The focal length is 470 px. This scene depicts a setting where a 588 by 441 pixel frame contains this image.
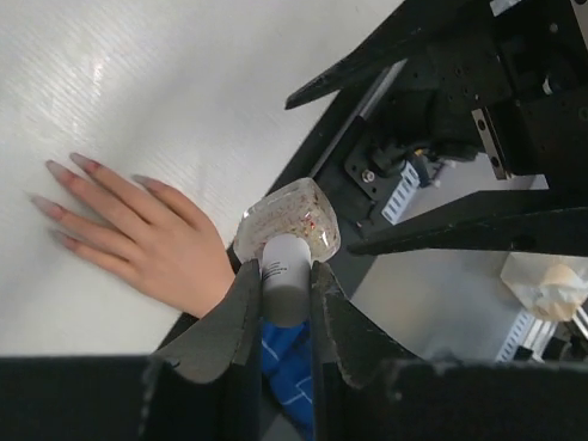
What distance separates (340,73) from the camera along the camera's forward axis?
204 mm

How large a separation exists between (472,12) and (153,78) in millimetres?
285

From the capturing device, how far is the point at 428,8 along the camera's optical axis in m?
0.177

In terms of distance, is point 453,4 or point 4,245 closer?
point 453,4

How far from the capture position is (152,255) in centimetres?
38.2

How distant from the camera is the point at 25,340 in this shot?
1.223 ft

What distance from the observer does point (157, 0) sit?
0.385 metres

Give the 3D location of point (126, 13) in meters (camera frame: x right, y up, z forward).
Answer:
(-0.136, 0.167, 0.374)

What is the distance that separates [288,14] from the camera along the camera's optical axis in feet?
1.485

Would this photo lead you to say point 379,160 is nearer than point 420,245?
No

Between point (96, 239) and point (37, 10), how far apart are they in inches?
6.92

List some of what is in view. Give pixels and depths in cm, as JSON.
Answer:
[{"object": "bottle", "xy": [289, 225], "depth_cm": 16.8}]

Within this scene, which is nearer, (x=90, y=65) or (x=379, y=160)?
(x=90, y=65)

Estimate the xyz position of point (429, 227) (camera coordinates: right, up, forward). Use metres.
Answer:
(0.062, -0.003, 0.214)

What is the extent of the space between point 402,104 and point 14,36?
1.196ft

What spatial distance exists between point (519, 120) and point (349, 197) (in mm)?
306

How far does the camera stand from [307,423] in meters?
0.489

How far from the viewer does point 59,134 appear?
362mm
